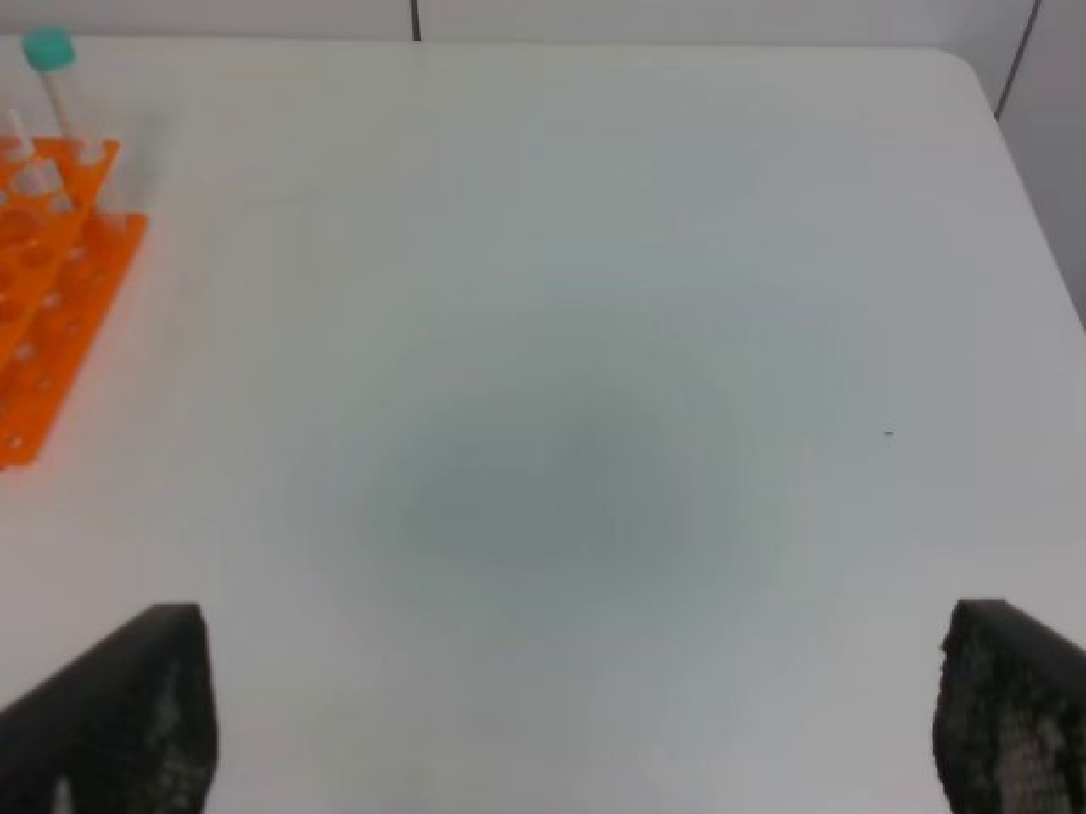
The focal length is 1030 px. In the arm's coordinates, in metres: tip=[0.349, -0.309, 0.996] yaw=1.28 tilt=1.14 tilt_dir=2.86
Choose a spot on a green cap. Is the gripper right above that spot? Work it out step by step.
Green cap: pixel (46, 46)
Spot straight below the gripper: below the picture
Gap right in the picture ≈ -0.211 m
Gap up in the picture ≈ 0.366 m
Picture right, in the arm's axes = (cos(yaw), sin(yaw)) = (cos(1.28), sin(1.28)) = (0.287, 0.958)
Picture up, in the arm's axes = (-sin(yaw), cos(yaw)) = (-0.958, 0.287)
Move = gap right × picture right + gap up × picture up = -0.211 × (0.287, 0.958) + 0.366 × (-0.958, 0.287) = (-0.411, -0.097) m
Target = tip + move = (0.349, -0.309) + (-0.411, -0.097) = (-0.062, -0.406) m
Distance to move = √((-0.411)² + (-0.097)²) = 0.422 m
Lined up (within 0.02 m)? 0.422 ≥ 0.02, so no
